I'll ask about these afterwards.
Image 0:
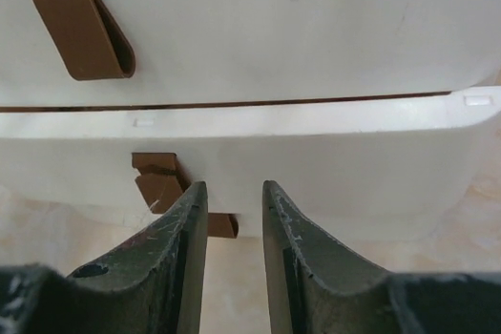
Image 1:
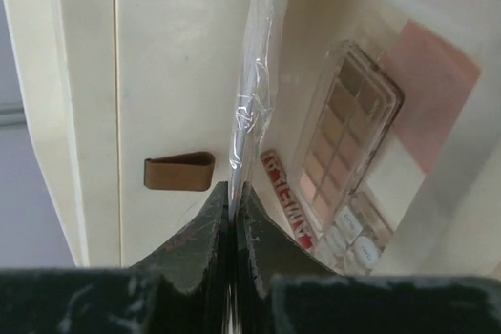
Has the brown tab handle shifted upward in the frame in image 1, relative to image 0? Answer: no
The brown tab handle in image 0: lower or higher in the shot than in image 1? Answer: higher
